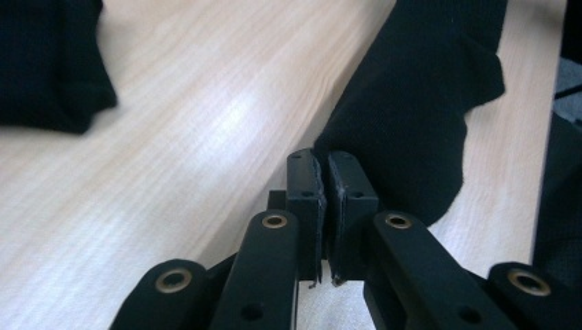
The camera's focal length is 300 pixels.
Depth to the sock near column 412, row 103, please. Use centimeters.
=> 12.8
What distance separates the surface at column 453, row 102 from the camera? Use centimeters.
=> 13.3
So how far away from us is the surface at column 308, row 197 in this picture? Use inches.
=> 3.2
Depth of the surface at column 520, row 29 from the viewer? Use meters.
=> 0.249
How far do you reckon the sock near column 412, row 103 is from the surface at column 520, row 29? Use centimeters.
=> 20.7
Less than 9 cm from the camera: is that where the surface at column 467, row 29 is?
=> No
